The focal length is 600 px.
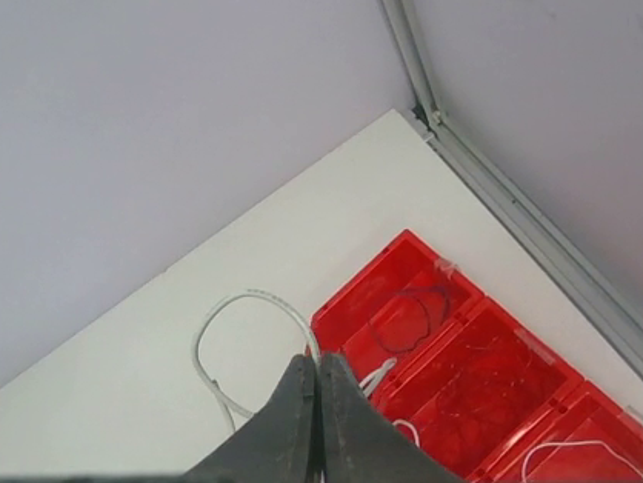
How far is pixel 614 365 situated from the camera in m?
0.578

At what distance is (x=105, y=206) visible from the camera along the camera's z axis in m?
0.758

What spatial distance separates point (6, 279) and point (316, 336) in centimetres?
41.3

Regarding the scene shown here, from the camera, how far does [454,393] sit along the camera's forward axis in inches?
24.34

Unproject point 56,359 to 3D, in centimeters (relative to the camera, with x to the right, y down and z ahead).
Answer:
(-39.1, 17.3, 87.0)

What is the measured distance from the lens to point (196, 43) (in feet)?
2.192

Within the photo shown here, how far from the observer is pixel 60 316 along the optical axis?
84.6cm

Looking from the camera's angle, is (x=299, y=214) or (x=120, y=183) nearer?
(x=120, y=183)

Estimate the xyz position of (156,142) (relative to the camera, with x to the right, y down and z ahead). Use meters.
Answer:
(-0.197, -0.117, 0.729)

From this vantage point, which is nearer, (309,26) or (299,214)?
(309,26)

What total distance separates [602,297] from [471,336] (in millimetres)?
167

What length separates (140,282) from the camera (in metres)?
0.873

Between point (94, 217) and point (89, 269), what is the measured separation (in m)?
0.091

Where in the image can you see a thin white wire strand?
(253,297)

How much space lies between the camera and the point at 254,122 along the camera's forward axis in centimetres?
77.3

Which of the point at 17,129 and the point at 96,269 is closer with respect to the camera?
the point at 17,129

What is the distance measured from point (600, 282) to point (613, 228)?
0.111m

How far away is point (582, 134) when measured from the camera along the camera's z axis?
0.515m
